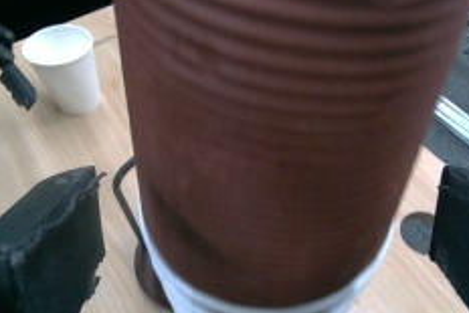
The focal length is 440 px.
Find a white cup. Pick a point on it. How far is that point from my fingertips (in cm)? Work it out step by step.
Where the fingertips would meet: at (265, 201), depth ~ 11.2 cm
White cup: at (57, 51), depth ~ 52.9 cm
Forward = object depth - fingertip depth = 52.9 - 11.2 = 41.7 cm
Right of the fingertips ~ -21.8 cm
Down from the fingertips ~ -15.0 cm
Distance = sqrt(forward**2 + right**2 + down**2) = sqrt(41.7**2 + (-21.8)**2 + (-15.0)**2) = 49.4 cm
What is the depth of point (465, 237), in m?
0.087
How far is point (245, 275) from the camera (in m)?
0.115
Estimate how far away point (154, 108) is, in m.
0.091
